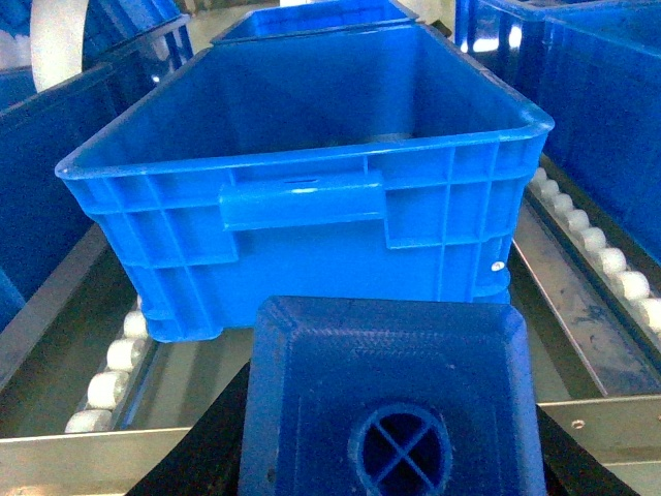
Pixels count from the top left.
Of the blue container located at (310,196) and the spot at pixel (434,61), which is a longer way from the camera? The spot at pixel (434,61)
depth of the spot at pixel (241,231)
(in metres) 0.287m
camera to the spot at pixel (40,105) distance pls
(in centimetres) 45.3cm
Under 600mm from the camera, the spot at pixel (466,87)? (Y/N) Y
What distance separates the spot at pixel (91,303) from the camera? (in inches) 16.7in
